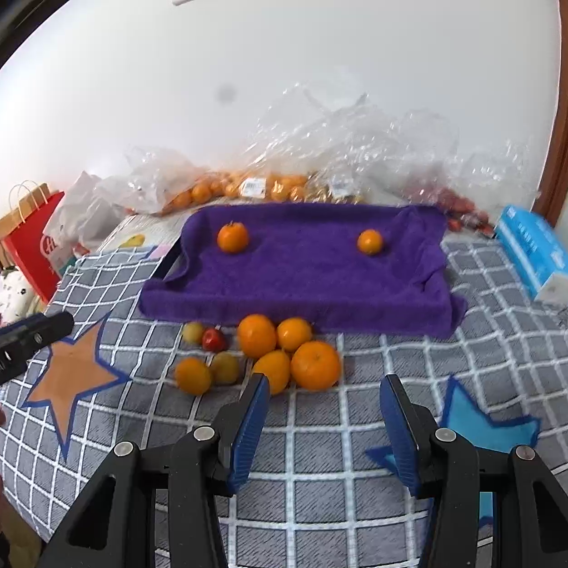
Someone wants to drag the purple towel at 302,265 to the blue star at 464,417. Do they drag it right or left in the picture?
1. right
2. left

1

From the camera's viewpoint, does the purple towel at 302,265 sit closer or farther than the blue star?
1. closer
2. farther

2

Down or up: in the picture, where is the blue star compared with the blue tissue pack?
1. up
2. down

2

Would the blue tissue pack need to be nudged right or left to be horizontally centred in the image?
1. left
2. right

1

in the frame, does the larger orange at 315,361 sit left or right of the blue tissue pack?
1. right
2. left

2

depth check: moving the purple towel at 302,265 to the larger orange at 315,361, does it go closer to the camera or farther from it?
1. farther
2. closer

2

